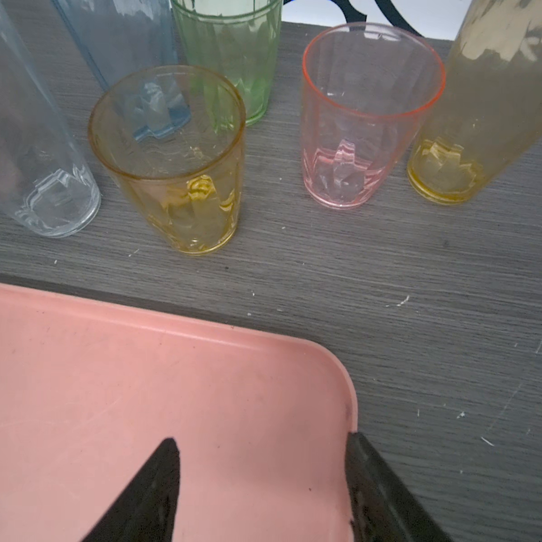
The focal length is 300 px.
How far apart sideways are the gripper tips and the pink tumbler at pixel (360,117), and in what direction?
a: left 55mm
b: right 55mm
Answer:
b
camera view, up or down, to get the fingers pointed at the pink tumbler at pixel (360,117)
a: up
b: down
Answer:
a
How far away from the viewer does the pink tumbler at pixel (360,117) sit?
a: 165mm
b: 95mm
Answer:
a
